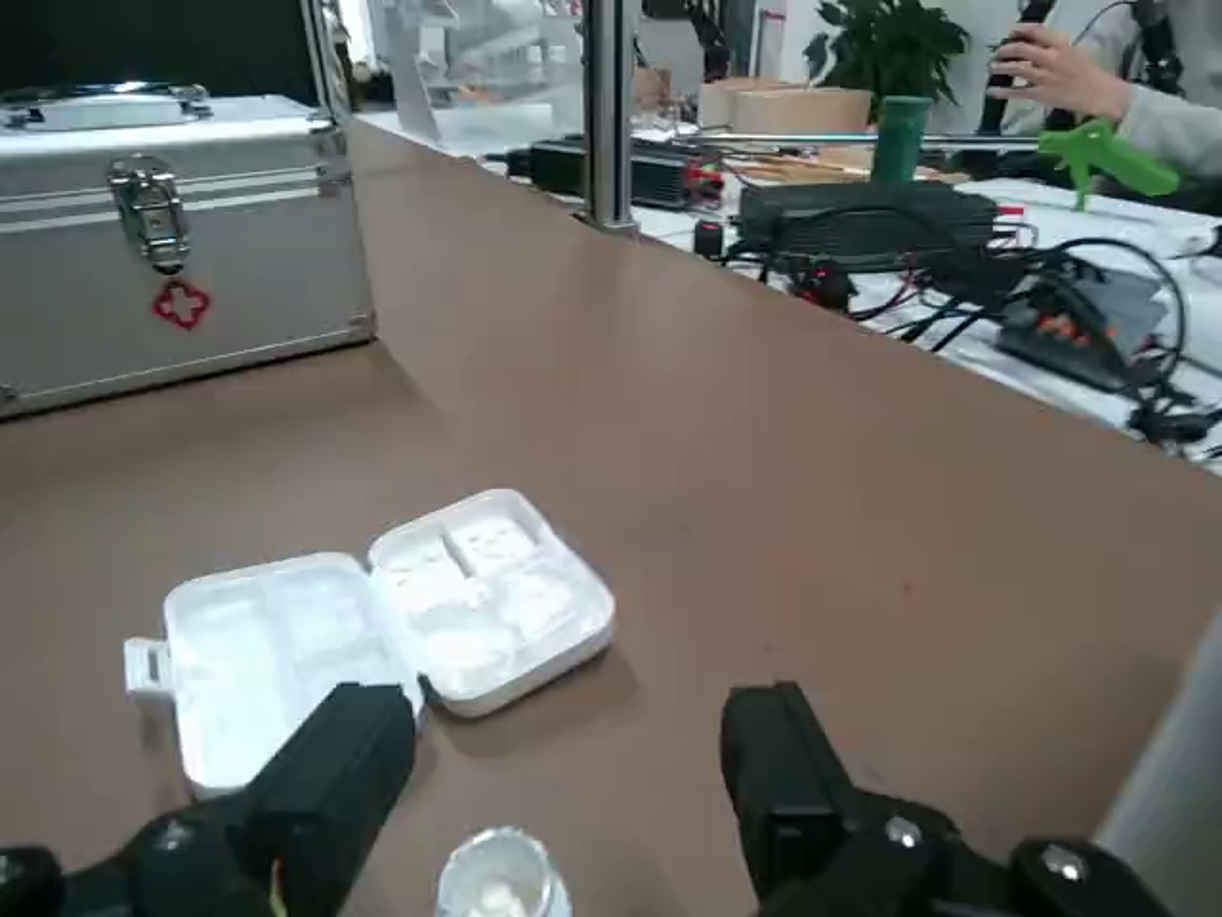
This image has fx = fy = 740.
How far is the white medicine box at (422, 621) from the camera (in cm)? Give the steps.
True size ≈ 15.4 cm
Opposite edges: (172, 697), (591, 571)
Apparent size = √((591 - 172)² + (697 - 571)²) = 438 px
Distance from the camera = focal length × true size / apparent size = 740 × 15.4 / 438 = 26.0 cm
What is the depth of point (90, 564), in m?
0.343
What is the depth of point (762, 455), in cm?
42.7
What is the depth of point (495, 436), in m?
0.445
